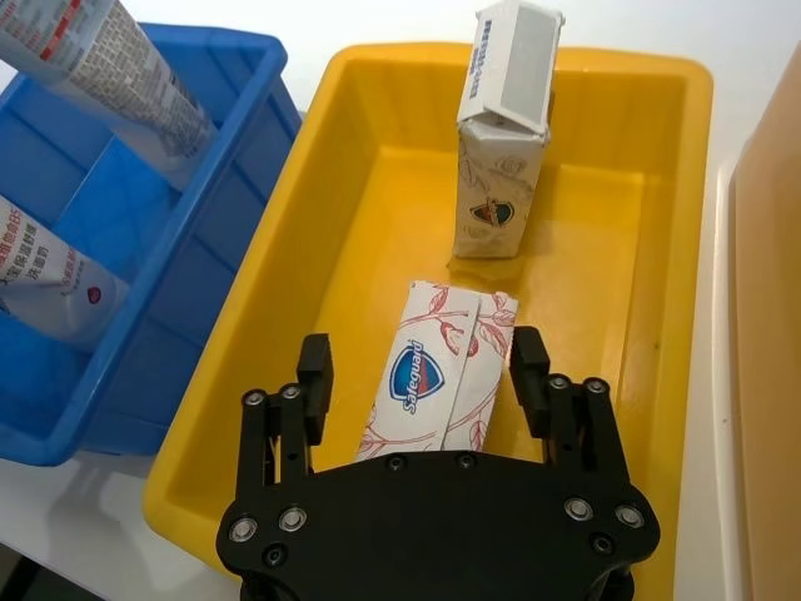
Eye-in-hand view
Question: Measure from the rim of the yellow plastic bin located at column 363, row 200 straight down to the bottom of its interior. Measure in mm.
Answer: 67

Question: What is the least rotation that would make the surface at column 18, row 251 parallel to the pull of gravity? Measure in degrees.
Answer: 7

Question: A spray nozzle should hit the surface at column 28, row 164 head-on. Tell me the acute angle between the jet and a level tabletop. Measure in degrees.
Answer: 2

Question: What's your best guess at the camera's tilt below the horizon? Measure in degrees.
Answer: 63

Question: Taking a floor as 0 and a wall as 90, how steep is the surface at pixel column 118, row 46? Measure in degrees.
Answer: 77

